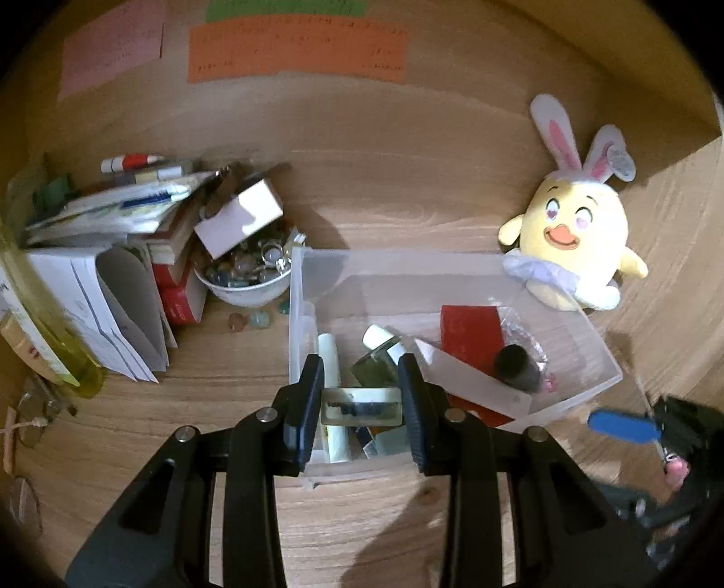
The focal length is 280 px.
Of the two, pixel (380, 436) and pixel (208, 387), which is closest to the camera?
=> pixel (380, 436)
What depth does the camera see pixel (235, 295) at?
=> 21.6 centimeters
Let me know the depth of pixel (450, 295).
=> 27.5 centimeters
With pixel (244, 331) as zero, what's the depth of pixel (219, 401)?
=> -5.5 centimeters
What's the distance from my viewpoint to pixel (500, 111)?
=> 24.7 centimeters
